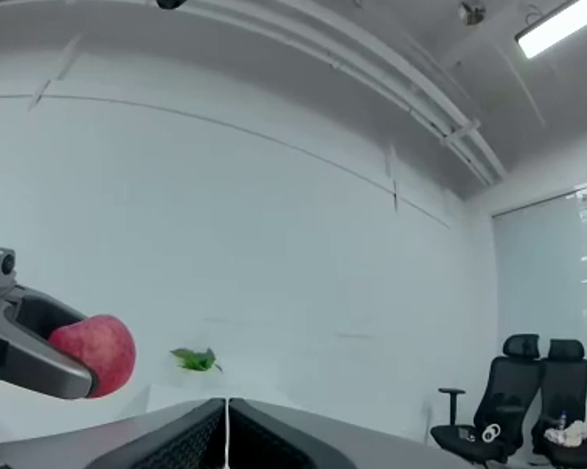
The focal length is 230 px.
Query: Tell me how far into the scene the apple located at (97, 351) sits, measured from the camera.
Result: Approximately 112 millimetres.
Query: Tell me how far into the scene the spot at pixel (309, 121) sits, measured from the camera.
Result: Approximately 1603 millimetres.
Query: Tell me how far into the scene the spot at pixel (171, 179) sits, measured from the camera.
Result: Approximately 1034 millimetres.
Query: Tell me how far into the scene the spot at pixel (143, 317) sits, measured from the camera.
Result: Approximately 799 millimetres.
